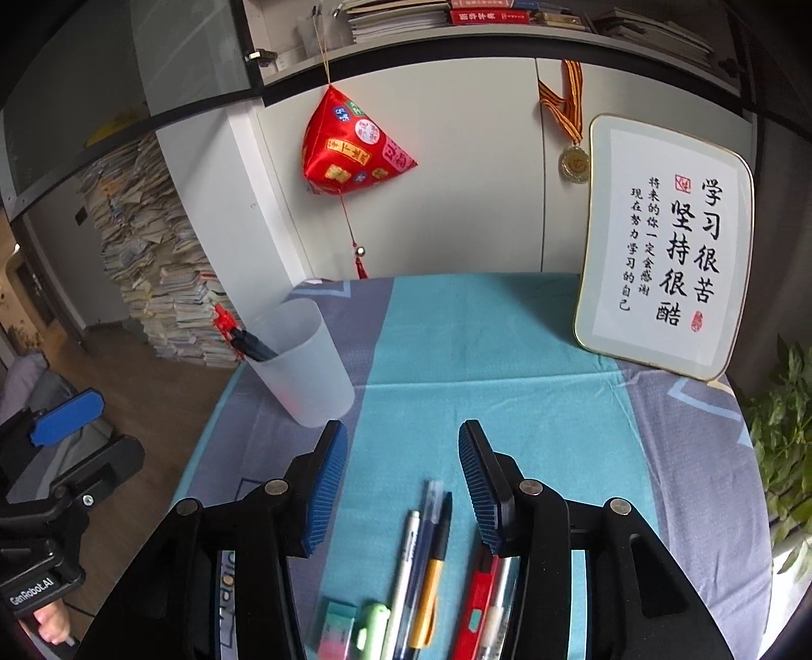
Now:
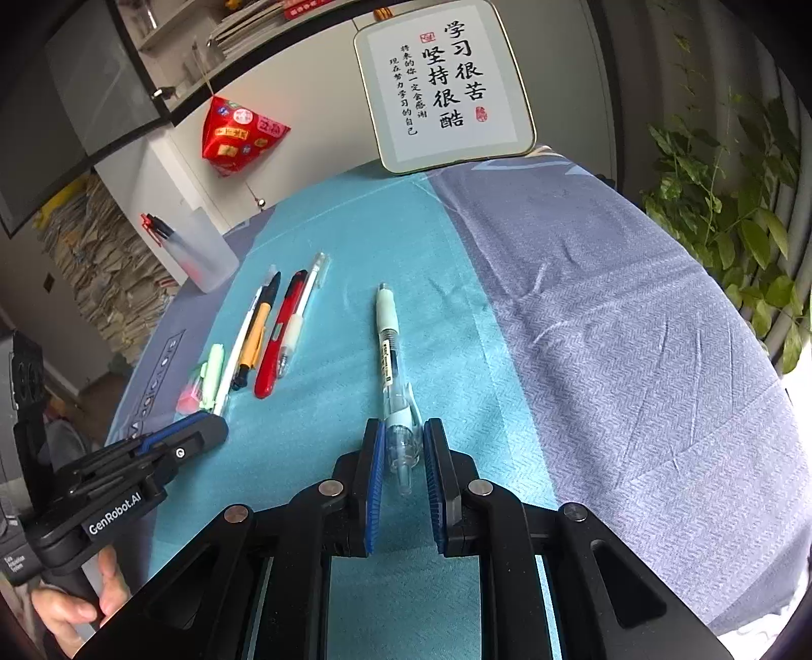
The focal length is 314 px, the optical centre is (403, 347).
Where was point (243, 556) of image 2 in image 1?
on the gripper
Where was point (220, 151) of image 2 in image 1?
[328, 173]
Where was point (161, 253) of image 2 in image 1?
[212, 252]
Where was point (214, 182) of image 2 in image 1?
[300, 192]
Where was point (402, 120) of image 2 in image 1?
[619, 285]
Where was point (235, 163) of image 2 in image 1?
[340, 190]
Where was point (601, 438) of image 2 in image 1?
out of view
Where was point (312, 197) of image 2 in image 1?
[455, 308]
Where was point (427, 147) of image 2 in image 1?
[631, 333]
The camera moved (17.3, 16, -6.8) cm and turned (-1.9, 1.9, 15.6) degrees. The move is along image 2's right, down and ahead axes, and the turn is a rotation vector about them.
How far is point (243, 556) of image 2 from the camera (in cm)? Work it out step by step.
Same point in image 1: it moves with the camera, so can't triangulate
Depth ≈ 5.2 cm
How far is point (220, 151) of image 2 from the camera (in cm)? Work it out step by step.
Same point in image 1: (328, 173)
Lens distortion: too large to triangulate
Depth ≈ 44.2 cm
